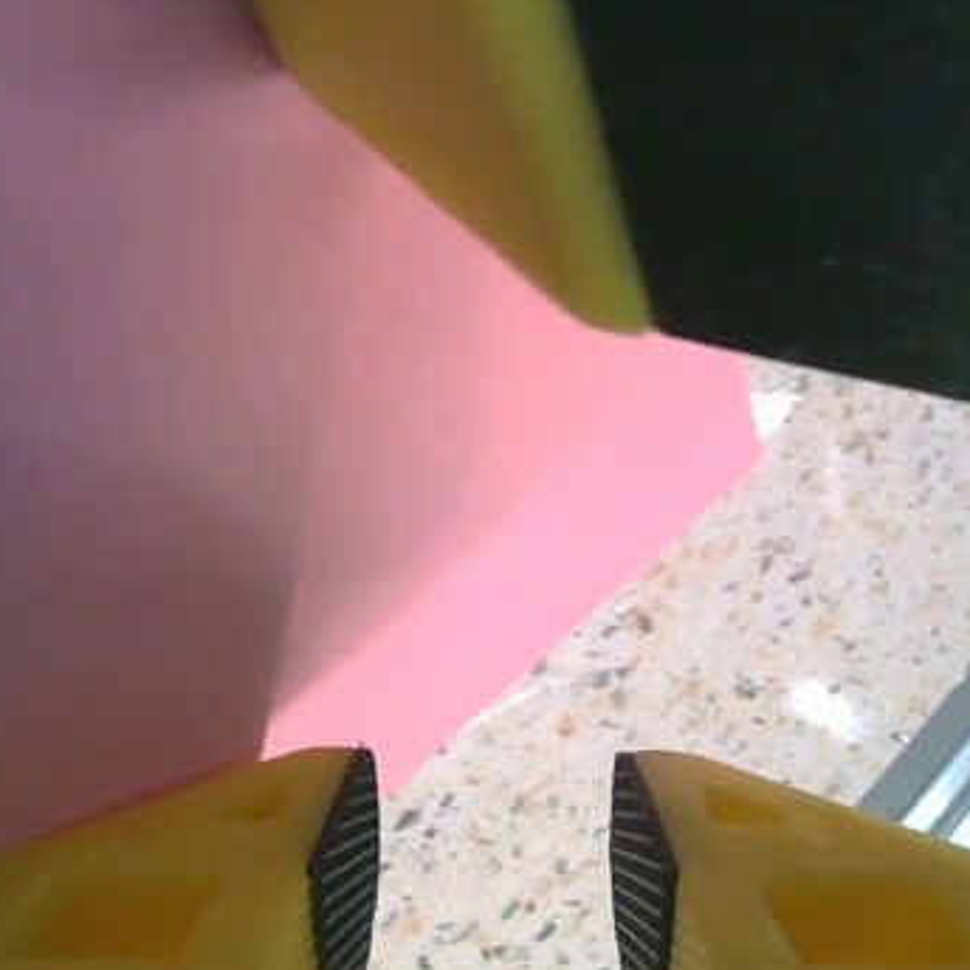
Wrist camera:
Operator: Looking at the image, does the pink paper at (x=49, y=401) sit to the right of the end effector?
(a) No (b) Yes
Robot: a
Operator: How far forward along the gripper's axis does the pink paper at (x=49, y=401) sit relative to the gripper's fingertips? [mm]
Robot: 5 millimetres
